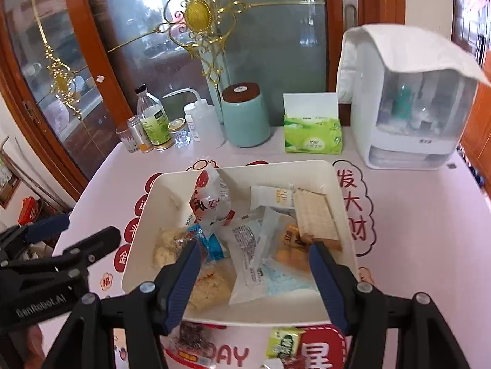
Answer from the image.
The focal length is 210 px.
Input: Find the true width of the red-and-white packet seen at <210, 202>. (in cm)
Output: 6.3cm
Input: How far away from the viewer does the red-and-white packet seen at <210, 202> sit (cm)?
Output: 28.6cm
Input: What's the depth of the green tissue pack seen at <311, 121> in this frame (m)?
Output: 0.438m
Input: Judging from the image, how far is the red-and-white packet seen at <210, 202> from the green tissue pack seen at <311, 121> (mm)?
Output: 288mm
